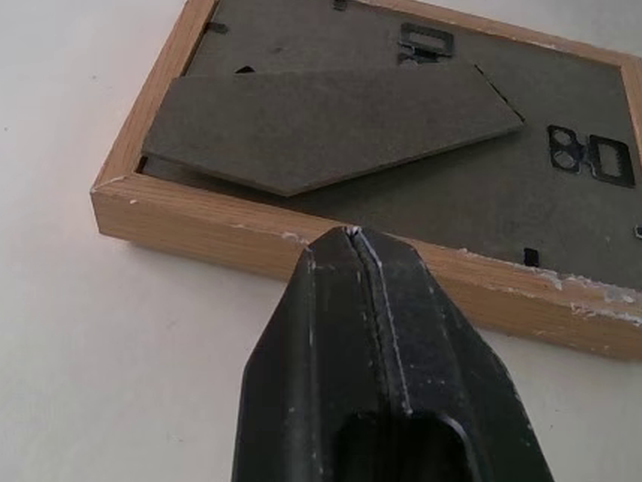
Query: Looking at this photo, what's the depth of pixel (150, 148)?
[A] 147 mm
[B] 83 mm
Result: A
Query: Please determine how far apart pixel (325, 327) and pixel (332, 108) are.
[A] 116 mm
[B] 70 mm
Result: A
Query: What's the distance from my viewpoint to pixel (205, 33)?
[A] 195 mm
[B] 405 mm
Result: A
Query: Distance of pixel (325, 327) from the lens?
[A] 67 mm
[B] 41 mm
[C] 108 mm
Result: A
Query: Which one is closer up, pixel (526, 56) or pixel (332, 108)?
[A] pixel (332, 108)
[B] pixel (526, 56)
Result: A
Query: what is distance of pixel (102, 288) to the camera
[A] 163 mm
[B] 96 mm
Result: A
